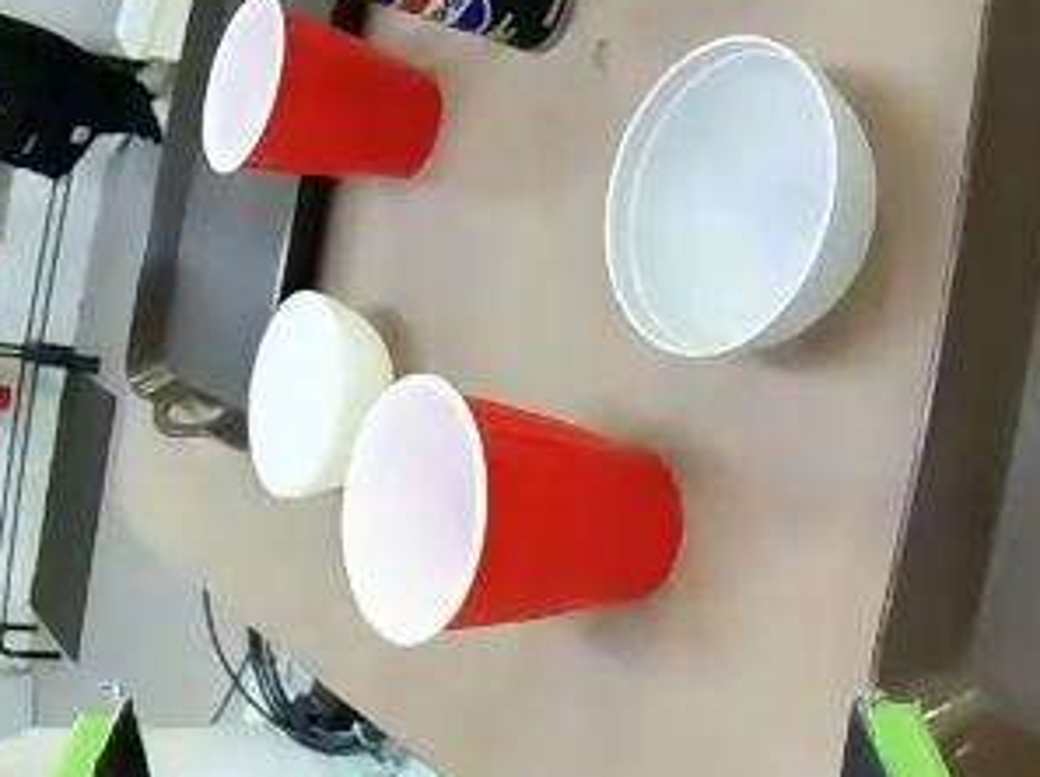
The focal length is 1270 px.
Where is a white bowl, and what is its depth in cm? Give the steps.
Position in the image: (737, 218)
Opposite edges: (740, 36), (740, 351)
Span in the image = 351 - 36 = 315 px
Physical span ≈ 11.3 cm
Depth = focal length · physical span / span in the image = 1270 · 11.3 / 315 = 45.6 cm
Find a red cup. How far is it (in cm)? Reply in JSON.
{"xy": [302, 99], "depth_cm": 61.3}
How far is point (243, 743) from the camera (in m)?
0.944
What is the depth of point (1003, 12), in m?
0.356
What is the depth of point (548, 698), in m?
0.543
